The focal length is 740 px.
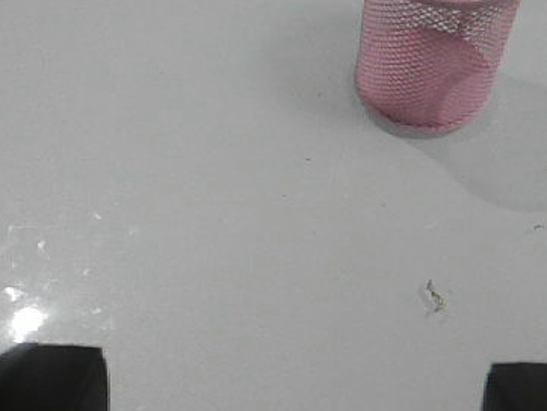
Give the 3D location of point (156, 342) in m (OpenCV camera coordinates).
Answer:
(-0.056, 0.066, 0.356)

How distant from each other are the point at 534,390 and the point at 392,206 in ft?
0.982

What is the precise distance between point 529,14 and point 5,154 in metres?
0.329

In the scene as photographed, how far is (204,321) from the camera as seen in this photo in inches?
14.24

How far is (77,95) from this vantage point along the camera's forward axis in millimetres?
444

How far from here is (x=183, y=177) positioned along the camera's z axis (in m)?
0.409

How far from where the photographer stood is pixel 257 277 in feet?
1.226

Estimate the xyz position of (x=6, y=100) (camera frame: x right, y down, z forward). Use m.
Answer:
(-0.155, -0.061, 0.444)

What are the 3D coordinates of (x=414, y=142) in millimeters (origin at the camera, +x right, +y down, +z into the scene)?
(80, -35, 418)

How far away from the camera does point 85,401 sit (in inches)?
3.87

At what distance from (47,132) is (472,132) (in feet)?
0.792

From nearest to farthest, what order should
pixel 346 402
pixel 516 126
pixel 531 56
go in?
pixel 346 402 → pixel 516 126 → pixel 531 56

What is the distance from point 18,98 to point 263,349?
215 millimetres

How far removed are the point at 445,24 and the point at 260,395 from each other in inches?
7.65

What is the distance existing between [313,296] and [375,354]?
0.042 metres

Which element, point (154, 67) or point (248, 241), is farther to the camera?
point (154, 67)

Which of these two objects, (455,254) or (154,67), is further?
(154,67)

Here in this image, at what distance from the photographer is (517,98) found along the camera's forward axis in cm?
43.3

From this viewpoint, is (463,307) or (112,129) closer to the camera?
(463,307)

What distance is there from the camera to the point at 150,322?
1.188 ft

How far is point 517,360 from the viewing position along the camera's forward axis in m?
0.339

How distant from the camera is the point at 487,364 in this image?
1.128 ft

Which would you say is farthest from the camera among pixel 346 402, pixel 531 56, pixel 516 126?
pixel 531 56
